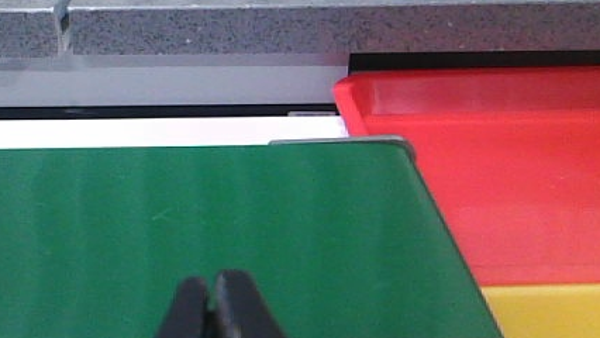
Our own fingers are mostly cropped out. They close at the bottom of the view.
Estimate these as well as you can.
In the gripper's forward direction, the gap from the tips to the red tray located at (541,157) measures 0.366 metres.
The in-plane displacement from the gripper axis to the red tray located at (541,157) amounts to 0.233 metres to the right and 0.115 metres down.
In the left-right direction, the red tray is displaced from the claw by 0.233 metres to the right.
